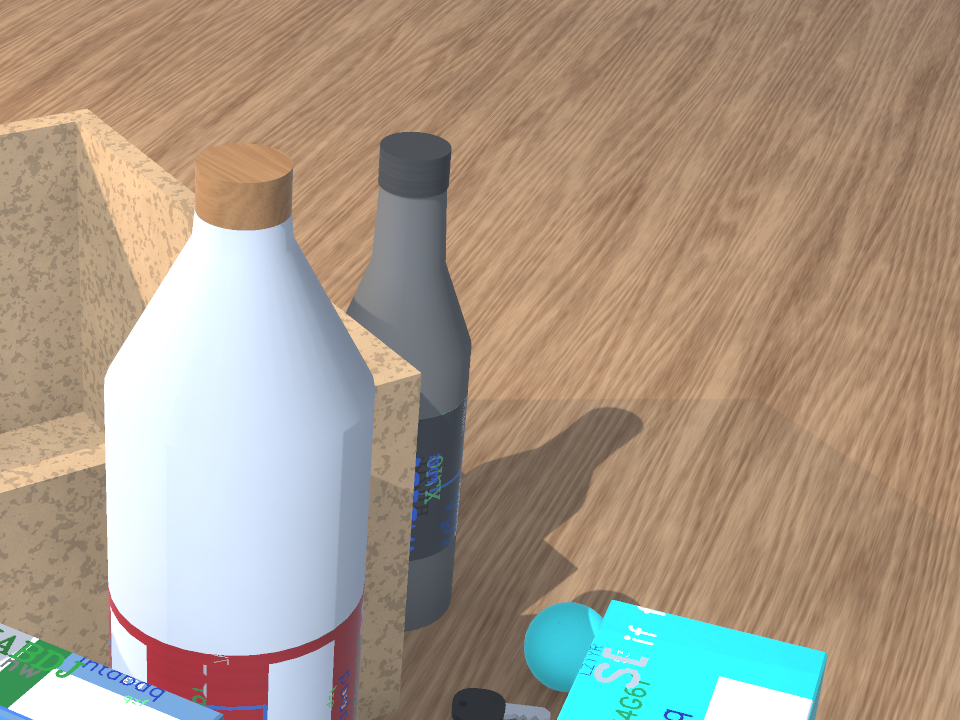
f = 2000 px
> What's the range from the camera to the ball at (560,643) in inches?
Approx. 34.4 inches.
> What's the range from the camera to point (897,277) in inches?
Approx. 50.7 inches.
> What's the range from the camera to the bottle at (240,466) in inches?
Approx. 24.3 inches.
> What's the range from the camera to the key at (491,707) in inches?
Approx. 34.5 inches.
